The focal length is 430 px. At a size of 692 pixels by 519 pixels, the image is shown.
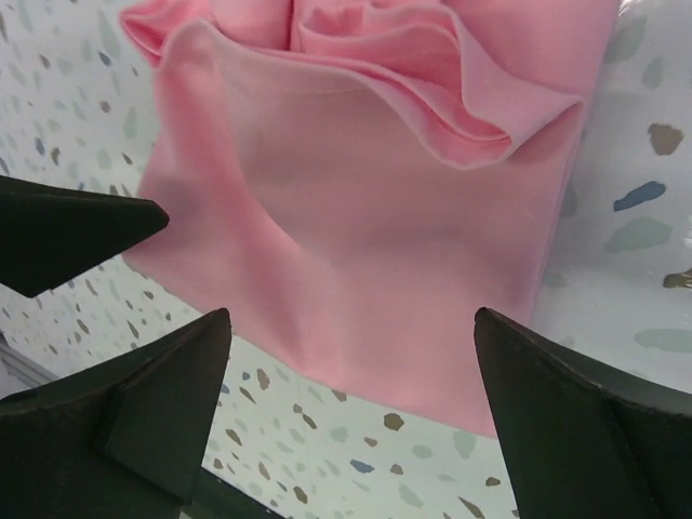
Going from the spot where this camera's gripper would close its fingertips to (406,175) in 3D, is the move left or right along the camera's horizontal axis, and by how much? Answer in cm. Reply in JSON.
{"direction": "right", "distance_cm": 2.1}

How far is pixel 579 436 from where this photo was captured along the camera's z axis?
8.0 cm

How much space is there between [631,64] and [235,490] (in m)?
0.458

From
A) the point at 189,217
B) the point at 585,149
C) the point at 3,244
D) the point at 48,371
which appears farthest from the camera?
the point at 48,371

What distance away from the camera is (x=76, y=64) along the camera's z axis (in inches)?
10.97

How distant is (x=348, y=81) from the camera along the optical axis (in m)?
0.134

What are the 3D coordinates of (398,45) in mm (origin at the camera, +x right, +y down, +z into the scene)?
(14, -69, 132)

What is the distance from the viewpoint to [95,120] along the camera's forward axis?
293mm

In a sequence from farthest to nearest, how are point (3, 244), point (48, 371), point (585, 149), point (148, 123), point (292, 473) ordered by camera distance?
point (48, 371) → point (292, 473) → point (148, 123) → point (3, 244) → point (585, 149)

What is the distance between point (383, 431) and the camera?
0.880 feet

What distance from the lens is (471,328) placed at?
0.610 feet

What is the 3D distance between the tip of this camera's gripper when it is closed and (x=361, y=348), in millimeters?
65

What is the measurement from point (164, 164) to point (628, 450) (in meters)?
0.214

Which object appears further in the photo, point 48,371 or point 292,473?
point 48,371

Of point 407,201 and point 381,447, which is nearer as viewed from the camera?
point 407,201

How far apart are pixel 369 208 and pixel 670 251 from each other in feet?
0.361

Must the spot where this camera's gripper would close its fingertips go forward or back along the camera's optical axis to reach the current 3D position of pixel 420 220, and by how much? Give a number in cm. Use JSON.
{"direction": "forward", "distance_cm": 2.2}

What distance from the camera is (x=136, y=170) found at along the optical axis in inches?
11.47

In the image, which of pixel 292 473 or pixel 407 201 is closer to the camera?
pixel 407 201

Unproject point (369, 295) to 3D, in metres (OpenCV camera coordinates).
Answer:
(0.007, 0.014, 0.198)

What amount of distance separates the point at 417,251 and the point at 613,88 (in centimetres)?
8.9

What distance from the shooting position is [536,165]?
14.4 cm

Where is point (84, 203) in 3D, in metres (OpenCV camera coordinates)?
(-0.108, -0.025, 0.168)

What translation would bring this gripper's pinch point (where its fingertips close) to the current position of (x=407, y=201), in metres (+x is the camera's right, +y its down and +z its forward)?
(0.022, -0.043, 0.018)

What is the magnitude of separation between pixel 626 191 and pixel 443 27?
85 mm

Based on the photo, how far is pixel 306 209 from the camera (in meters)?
0.187

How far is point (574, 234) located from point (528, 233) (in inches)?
0.79
